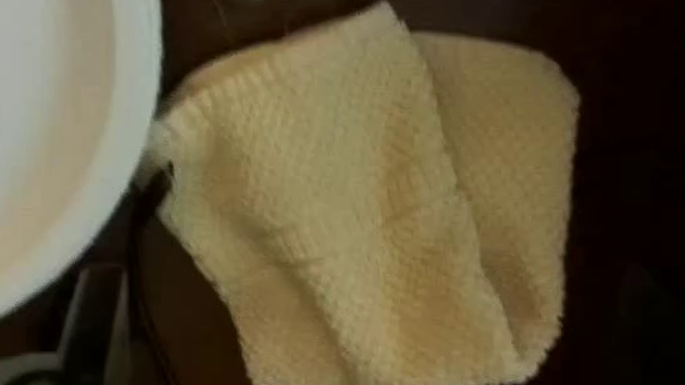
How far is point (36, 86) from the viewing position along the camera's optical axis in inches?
13.28

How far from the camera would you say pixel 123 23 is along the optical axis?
0.33m

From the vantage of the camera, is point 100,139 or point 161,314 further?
point 161,314

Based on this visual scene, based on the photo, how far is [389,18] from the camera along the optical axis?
33.2 cm

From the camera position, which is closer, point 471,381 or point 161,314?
point 471,381

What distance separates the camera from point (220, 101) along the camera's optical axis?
33.4 cm

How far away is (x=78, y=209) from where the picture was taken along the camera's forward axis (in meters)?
0.34

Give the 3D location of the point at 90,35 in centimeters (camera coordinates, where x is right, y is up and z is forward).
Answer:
(-9.3, 5.8, 33.0)

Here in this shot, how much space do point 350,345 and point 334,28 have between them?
0.12 m

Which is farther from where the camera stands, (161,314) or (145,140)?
(161,314)

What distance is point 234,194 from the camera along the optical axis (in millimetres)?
350

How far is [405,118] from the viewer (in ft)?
1.11

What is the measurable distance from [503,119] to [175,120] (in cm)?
11.9

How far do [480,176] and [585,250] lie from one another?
0.317 feet

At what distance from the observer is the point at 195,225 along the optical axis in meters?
0.37

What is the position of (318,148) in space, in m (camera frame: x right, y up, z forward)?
(-0.009, 0.016, 0.337)

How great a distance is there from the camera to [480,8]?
36.6 cm

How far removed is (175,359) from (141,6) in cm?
16.2

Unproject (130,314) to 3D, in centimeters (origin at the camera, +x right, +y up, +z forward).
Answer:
(-9.2, -5.3, 39.2)

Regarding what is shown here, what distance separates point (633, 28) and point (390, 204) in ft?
0.40

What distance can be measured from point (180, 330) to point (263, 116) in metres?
0.12
